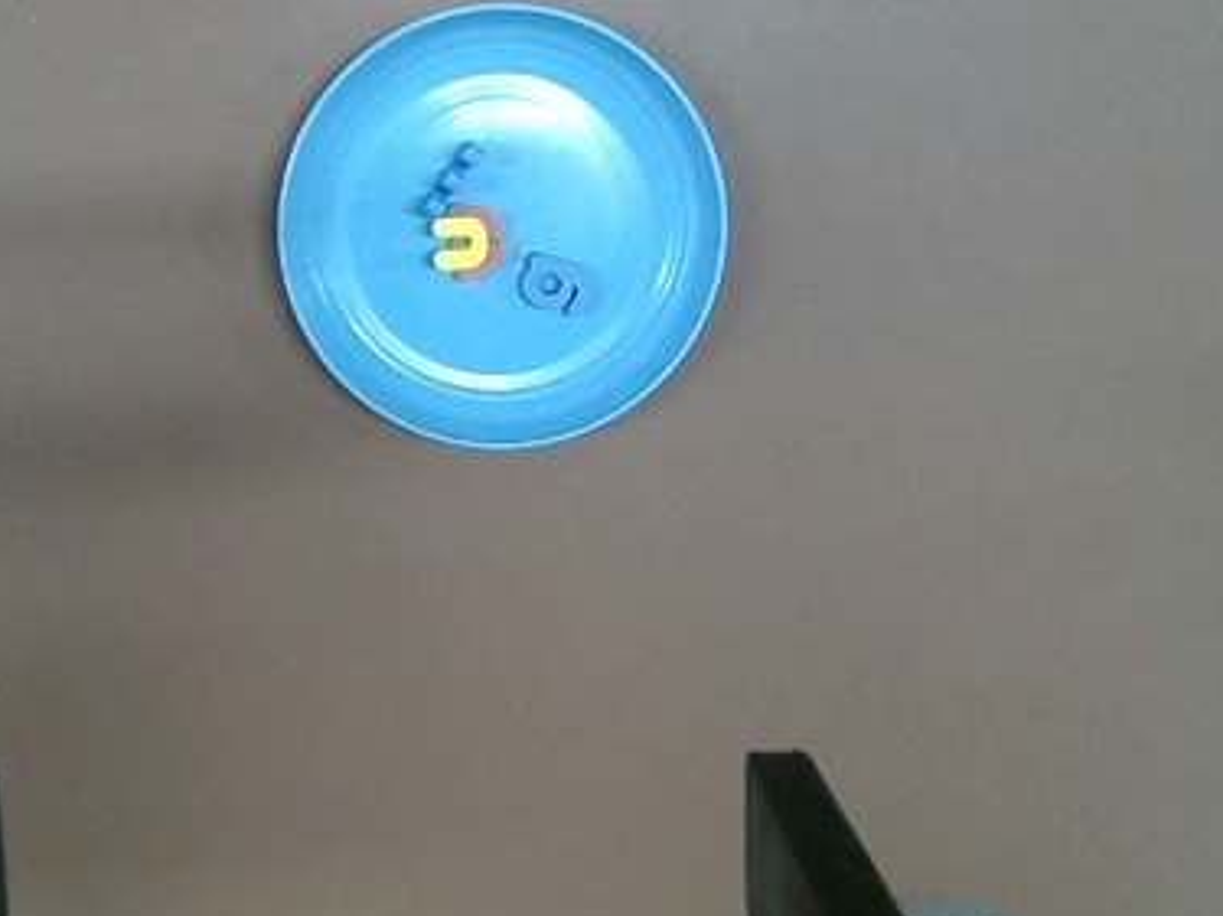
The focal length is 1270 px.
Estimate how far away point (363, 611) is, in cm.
61.4
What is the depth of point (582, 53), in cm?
55.4
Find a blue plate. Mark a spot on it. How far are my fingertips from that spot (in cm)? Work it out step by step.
Where the fingertips would meet: pixel (377, 774), depth ≈ 16.4 cm
Blue plate: pixel (500, 193), depth ≈ 57.0 cm
Ahead = object depth − fingertip depth = 57.0 − 16.4 = 40.6 cm
Right of the fingertips ≈ 2.9 cm
Down from the fingertips ≈ -11.4 cm
Straight-line distance = √(ahead² + right² + down²) = √(40.6² + 2.9² + (-11.4)²) = 42.3 cm
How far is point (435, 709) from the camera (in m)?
0.626
